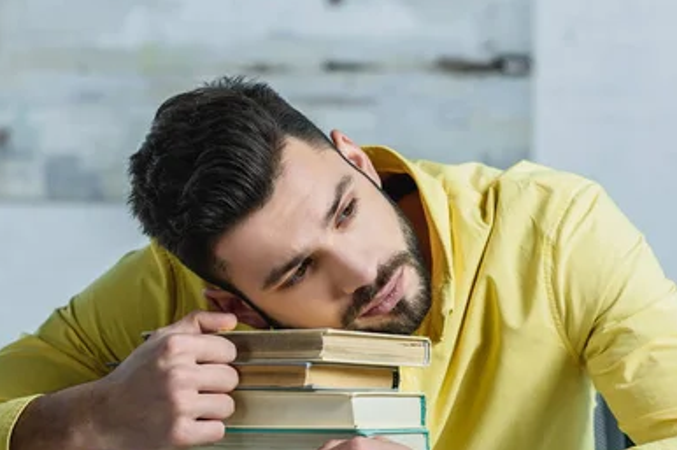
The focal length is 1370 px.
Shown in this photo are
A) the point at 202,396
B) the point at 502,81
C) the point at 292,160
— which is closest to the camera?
the point at 202,396

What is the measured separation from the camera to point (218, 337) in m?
1.30

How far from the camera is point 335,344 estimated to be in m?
1.24

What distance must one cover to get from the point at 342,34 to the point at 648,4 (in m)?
0.67

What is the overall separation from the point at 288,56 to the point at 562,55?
1.96ft

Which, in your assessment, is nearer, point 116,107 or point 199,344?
point 199,344

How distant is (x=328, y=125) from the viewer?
9.87 ft

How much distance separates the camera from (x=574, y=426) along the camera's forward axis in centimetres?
167

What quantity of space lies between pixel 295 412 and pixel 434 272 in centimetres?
40

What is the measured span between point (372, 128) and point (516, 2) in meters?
0.42

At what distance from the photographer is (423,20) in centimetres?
304

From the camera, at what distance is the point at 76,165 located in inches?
120

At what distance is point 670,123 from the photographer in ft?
9.86

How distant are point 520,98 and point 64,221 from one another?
1.04m

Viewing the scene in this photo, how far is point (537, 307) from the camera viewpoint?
1.60 metres

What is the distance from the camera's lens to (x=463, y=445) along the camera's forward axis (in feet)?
5.39

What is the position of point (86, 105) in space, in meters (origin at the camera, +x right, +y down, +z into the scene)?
(-0.56, -0.27, 3.05)

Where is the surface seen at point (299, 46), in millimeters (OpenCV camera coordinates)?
(-88, -397, 3037)

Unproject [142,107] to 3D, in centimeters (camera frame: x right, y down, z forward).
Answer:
(-44, -26, 304)

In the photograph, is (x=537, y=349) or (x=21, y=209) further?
(x=21, y=209)

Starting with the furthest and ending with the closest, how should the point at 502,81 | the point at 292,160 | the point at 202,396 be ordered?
the point at 502,81
the point at 292,160
the point at 202,396

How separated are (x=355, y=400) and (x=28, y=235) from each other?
1.92 metres

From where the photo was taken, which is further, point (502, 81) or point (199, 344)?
point (502, 81)
